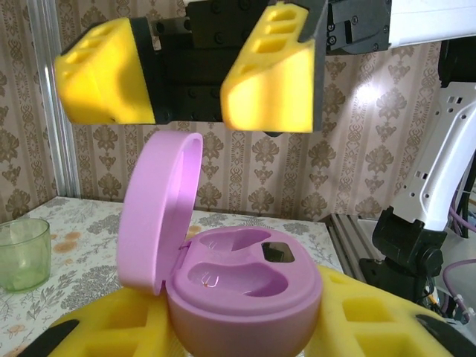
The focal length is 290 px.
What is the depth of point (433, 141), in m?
0.384
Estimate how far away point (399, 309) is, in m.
0.064
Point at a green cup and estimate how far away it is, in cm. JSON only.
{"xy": [22, 253], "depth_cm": 41.0}
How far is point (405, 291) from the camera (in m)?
0.437
